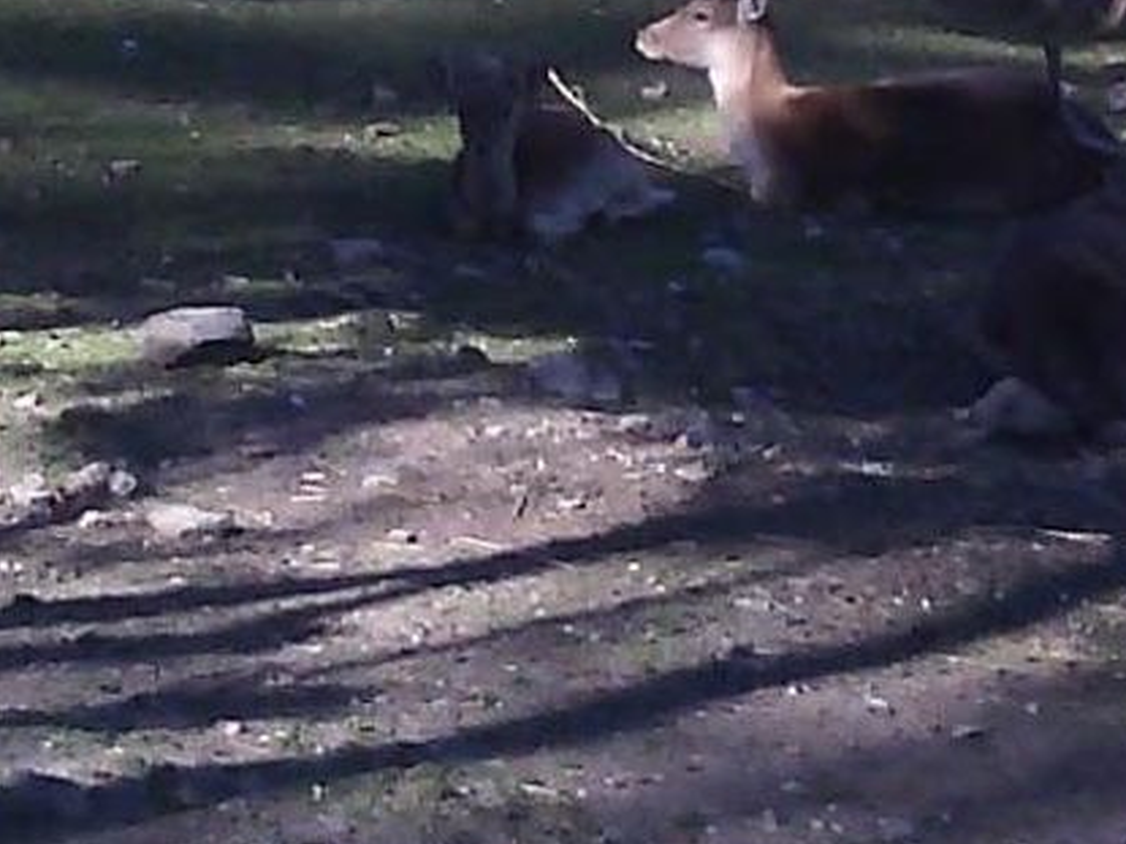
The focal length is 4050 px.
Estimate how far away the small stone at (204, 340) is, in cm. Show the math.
Endpoints: (138, 339), (257, 331)
True size ≈ 23.1 cm
Size in pixels = √((257 − 138)² + (339 − 331)²) = 119 px
Distance = focal length × true size ÷ size in pixels = 4050 × 23.1 ÷ 119 = 786.2 cm
